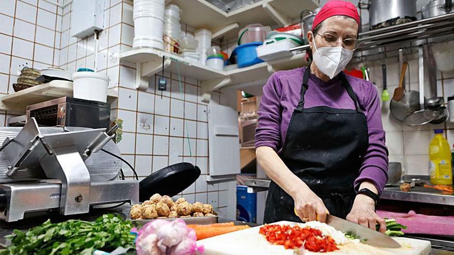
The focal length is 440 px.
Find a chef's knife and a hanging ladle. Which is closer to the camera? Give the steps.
Chef's knife: at (362, 233), depth: about 126.7 cm
Hanging ladle: at (424, 112), depth: about 251.0 cm
Compare the depths: 126.7 < 251.0
Answer: chef's knife
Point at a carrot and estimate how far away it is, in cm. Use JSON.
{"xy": [216, 231], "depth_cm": 132.5}
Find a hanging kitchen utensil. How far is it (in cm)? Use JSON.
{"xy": [434, 98], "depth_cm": 249.8}
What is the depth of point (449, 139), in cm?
250.1
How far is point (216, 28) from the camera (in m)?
3.396
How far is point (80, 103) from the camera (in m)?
2.239
